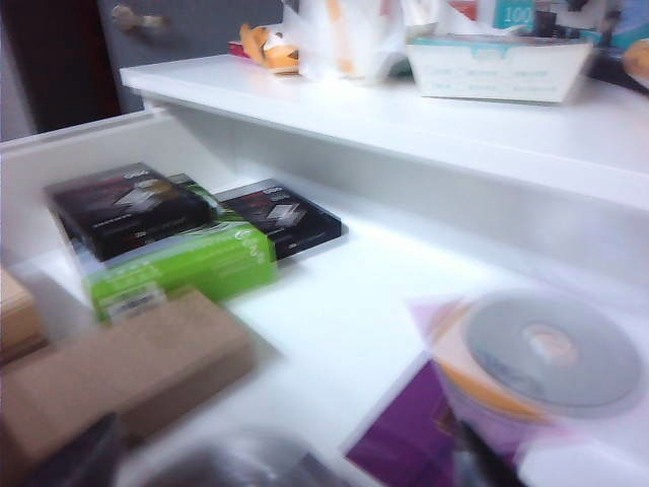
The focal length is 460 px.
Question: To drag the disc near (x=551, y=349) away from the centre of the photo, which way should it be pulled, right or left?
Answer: right

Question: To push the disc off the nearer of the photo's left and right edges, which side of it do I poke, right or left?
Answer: left

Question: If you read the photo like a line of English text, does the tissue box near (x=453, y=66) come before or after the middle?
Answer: after

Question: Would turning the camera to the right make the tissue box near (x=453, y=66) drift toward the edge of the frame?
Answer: no

